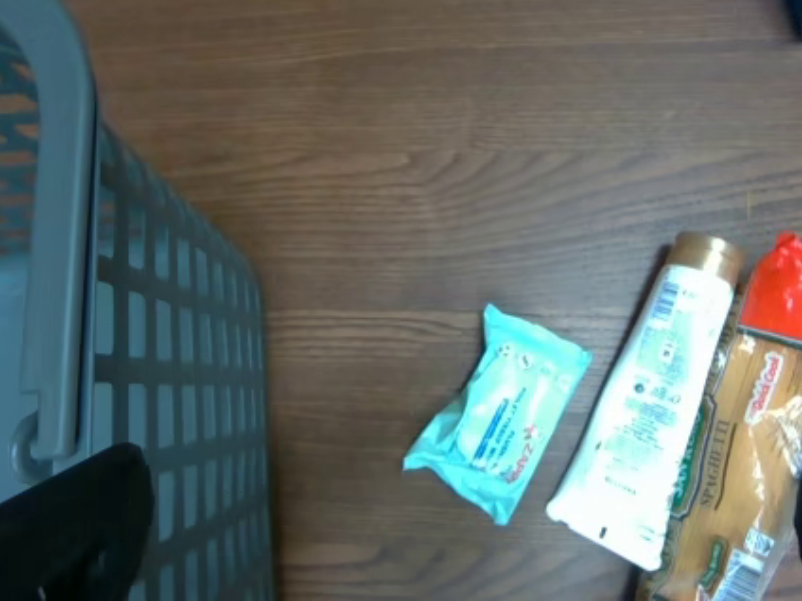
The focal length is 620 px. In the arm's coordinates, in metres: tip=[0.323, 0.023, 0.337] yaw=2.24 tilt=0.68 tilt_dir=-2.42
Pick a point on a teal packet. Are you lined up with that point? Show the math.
Teal packet: pixel (481, 443)
Going straight down, the gripper lands at: (483, 422)
Error right in the picture: about -0.001 m
Error up in the picture: about -0.013 m
Picture right, in the arm's axes = (cos(yaw), sin(yaw)) = (cos(2.24), sin(2.24)) = (-0.620, 0.784)
Picture up, in the arm's axes = (-sin(yaw), cos(yaw)) = (-0.784, -0.620)
Move = error right * picture right + error up * picture up = -0.001 * (-0.620, 0.784) + (-0.013) * (-0.784, -0.620) = (0.011, 0.007) m
New position = tip + move = (0.323, 0.023) + (0.011, 0.007) = (0.334, 0.030) m
Length of the move = sqrt(0.011^2 + 0.007^2) = 0.013 m
Lined up (within 0.02 m)? 0.013 < 0.02, so yes
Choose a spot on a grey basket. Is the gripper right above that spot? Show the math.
Grey basket: pixel (59, 337)
Going straight down, the gripper lands at: (483, 422)
Error right in the picture: about -0.115 m
Error up in the picture: about 0.029 m
Picture right, in the arm's axes = (cos(yaw), sin(yaw)) = (cos(2.24), sin(2.24)) = (-0.620, 0.784)
Picture up, in the arm's axes = (-sin(yaw), cos(yaw)) = (-0.784, -0.620)
Move = error right * picture right + error up * picture up = -0.115 * (-0.620, 0.784) + 0.029 * (-0.784, -0.620) = (0.049, -0.108) m
New position = tip + move = (0.323, 0.023) + (0.049, -0.108) = (0.372, -0.085) m
Length of the move = sqrt(0.049^2 + (-0.108)^2) = 0.119 m
Lined up (within 0.02 m)? 0.119 >= 0.02, so no
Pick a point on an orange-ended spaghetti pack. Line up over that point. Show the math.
Orange-ended spaghetti pack: pixel (767, 403)
Going straight down, the gripper lands at: (483, 422)
Error right in the picture: about 0.174 m
Error up in the picture: about 0.013 m
Picture right, in the arm's axes = (cos(yaw), sin(yaw)) = (cos(2.24), sin(2.24)) = (-0.620, 0.784)
Picture up, in the arm's axes = (-sin(yaw), cos(yaw)) = (-0.784, -0.620)
Move = error right * picture right + error up * picture up = 0.174 * (-0.620, 0.784) + 0.013 * (-0.784, -0.620) = (-0.118, 0.128) m
New position = tip + move = (0.323, 0.023) + (-0.118, 0.128) = (0.205, 0.151) m
Length of the move = sqrt((-0.118)^2 + 0.128^2) = 0.174 m
Already lined up (within 0.02 m)? 0.174 >= 0.02, so no
